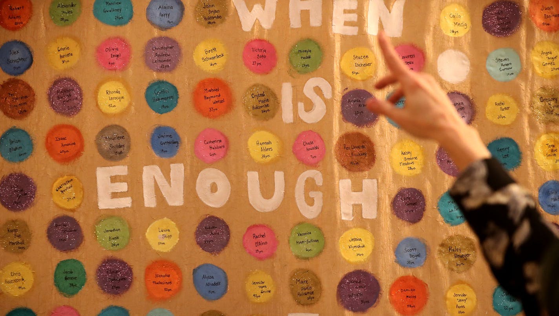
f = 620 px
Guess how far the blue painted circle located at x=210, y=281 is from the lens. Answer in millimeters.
Approx. 1048 mm.
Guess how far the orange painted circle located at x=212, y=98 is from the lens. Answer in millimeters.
Approx. 1058 mm.
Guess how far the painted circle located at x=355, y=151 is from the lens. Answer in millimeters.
Approx. 1033 mm.
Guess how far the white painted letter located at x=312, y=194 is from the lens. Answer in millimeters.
Approx. 1037 mm.
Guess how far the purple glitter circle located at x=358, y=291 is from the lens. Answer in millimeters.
Approx. 1025 mm.
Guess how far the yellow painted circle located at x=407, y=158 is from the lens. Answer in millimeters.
Approx. 1029 mm.
